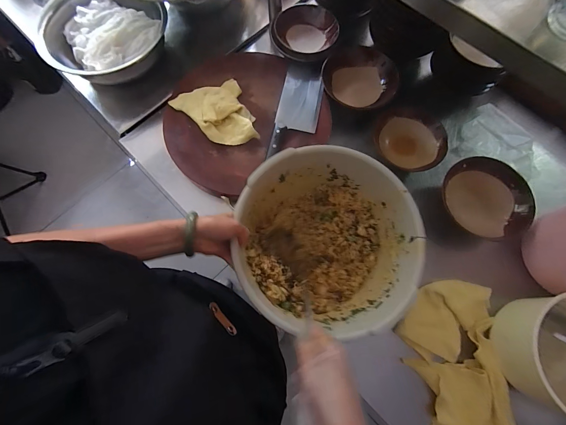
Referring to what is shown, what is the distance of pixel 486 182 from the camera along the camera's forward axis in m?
0.628

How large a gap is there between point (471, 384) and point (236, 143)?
0.662m

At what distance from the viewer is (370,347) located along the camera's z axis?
581mm

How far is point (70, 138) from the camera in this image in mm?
1830

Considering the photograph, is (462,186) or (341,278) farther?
(462,186)

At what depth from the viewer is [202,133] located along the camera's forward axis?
66.2 cm

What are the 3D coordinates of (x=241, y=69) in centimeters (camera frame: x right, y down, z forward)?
(-10.8, -37.3, 73.2)

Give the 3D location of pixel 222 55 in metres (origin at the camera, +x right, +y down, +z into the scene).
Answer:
(-0.169, -0.440, 0.784)

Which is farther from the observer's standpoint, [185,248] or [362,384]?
[362,384]

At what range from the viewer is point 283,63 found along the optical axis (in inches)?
28.05

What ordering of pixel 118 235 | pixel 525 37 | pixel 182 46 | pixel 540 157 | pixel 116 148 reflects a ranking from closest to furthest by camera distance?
pixel 118 235 < pixel 525 37 < pixel 540 157 < pixel 182 46 < pixel 116 148

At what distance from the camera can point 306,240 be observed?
57.8 centimetres

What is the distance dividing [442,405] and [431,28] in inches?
32.74

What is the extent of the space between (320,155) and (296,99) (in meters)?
0.253

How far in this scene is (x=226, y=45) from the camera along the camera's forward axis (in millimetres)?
795

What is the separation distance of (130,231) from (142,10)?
26.88 inches

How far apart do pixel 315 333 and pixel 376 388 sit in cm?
28.8

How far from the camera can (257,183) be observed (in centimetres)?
48.3

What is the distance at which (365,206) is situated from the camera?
1.907ft

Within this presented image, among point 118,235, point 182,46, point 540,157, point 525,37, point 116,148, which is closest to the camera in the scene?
point 118,235

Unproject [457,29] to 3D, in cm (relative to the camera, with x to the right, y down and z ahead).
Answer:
(30.2, -31.5, 48.5)

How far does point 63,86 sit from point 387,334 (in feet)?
7.667
